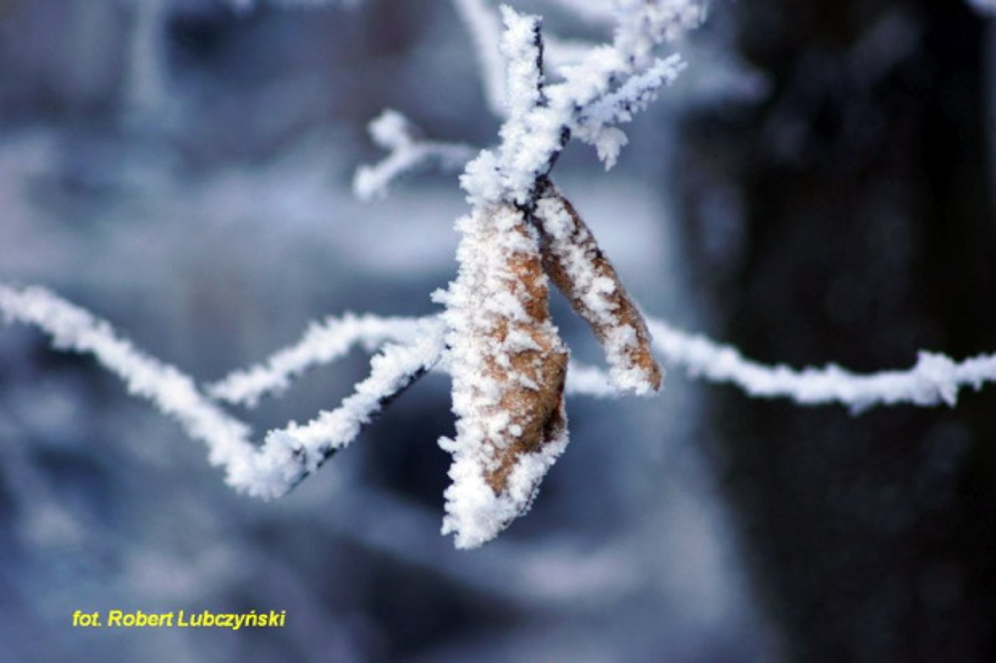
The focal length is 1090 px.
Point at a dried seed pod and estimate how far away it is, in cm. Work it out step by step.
Position in the image: (502, 376)
Edge pixels: (492, 536), (505, 206)
Apparent size = sqrt((505 - 492)^2 + (536 - 206)^2) = 330 px
True size: about 5.2 cm
Depth = focal length * true size / apparent size = 1090 * 5.2 / 330 = 17.2 cm
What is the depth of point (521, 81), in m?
0.171
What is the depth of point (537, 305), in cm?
17.2
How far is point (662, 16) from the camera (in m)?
0.157
